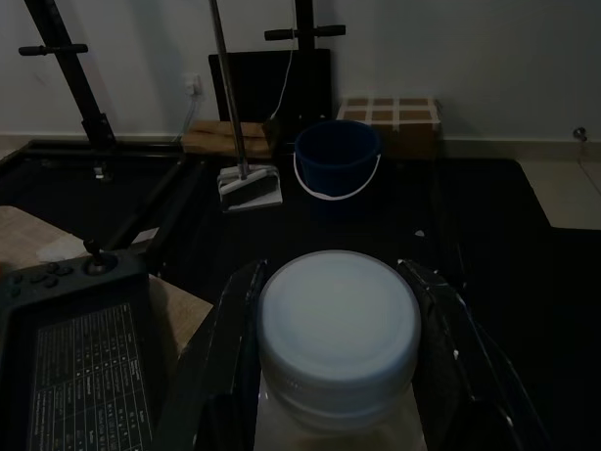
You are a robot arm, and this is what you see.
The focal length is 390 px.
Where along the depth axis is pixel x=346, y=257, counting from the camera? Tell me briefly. Roughly 10.1 centimeters.
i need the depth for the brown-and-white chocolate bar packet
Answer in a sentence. No brown-and-white chocolate bar packet in view, so I can't say.
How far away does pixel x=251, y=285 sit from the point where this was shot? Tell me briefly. Estimated at 8.8 centimeters.
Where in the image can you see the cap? x=339, y=325
